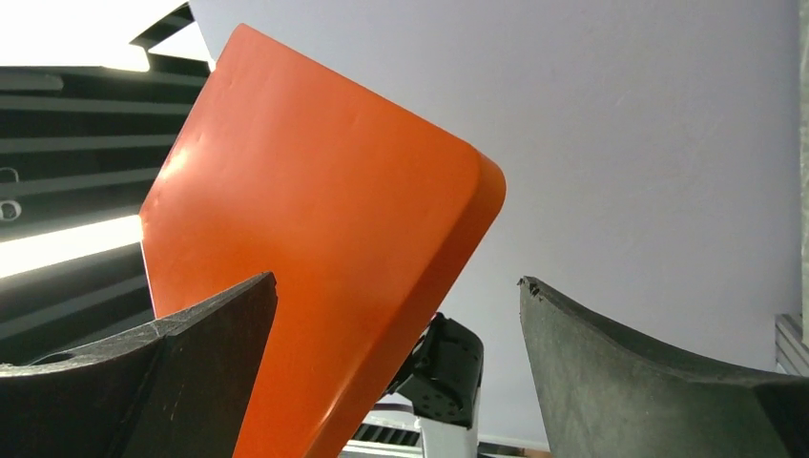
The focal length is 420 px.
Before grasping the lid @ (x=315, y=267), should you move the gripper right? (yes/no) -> No
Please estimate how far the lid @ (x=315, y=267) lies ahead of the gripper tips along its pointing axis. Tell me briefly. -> Around 0.019 metres to go.
